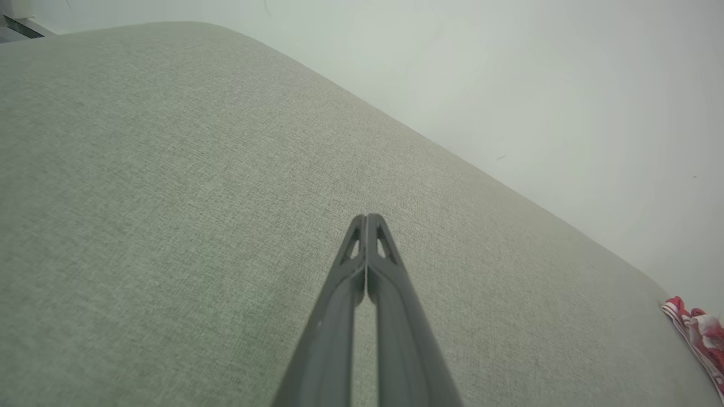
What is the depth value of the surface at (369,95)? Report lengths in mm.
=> The depth is 588 mm.
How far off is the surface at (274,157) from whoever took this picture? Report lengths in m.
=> The surface at (274,157) sits about 0.225 m away.
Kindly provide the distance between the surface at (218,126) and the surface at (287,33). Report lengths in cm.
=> Straight line: 43.5 cm.
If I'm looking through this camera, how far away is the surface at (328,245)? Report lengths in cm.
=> Around 19.3 cm.
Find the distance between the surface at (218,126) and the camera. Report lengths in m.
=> About 0.222 m from the camera.
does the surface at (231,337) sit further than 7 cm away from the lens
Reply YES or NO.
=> YES
